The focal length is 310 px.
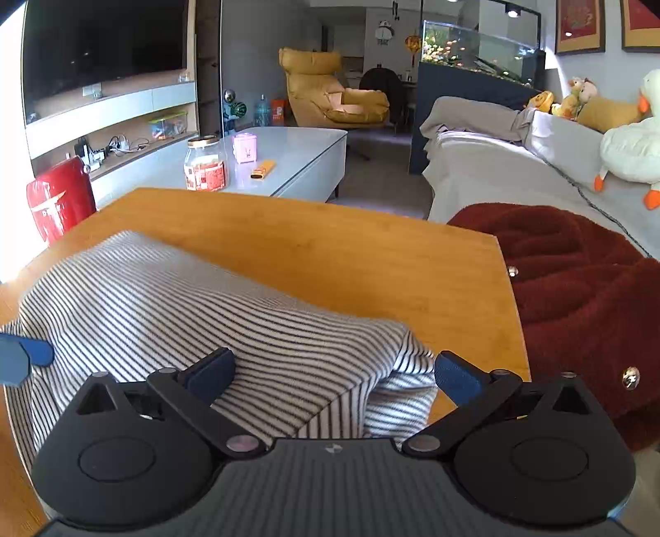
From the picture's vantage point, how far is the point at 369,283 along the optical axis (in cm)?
26.4

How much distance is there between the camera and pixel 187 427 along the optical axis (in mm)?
62

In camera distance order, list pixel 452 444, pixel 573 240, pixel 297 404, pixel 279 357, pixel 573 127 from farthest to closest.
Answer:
1. pixel 573 127
2. pixel 573 240
3. pixel 279 357
4. pixel 297 404
5. pixel 452 444

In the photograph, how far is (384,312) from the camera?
9.28 inches

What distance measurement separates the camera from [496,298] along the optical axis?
0.821 feet

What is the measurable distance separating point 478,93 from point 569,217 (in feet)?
6.409

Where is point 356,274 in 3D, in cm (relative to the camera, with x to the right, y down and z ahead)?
(2.1, -0.6, 27.4)

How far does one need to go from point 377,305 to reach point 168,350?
6.36 inches

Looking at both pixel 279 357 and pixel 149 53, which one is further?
pixel 149 53

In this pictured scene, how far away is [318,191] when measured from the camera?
117.2 cm

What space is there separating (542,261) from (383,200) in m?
1.496

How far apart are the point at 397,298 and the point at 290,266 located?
0.100 metres

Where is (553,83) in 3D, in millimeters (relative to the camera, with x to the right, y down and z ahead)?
(1583, -1415, 1433)

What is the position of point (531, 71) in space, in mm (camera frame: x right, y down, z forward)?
(1501, -1586, 1556)

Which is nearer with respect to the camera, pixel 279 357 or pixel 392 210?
pixel 279 357

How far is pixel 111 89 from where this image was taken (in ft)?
5.007

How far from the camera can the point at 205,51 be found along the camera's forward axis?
2222mm

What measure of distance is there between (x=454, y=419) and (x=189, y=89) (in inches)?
122.38

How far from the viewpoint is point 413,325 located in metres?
0.224

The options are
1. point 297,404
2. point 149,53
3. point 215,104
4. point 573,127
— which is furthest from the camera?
point 215,104

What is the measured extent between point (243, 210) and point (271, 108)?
14.488 ft

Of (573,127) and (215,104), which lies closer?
(573,127)

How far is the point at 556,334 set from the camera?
206mm
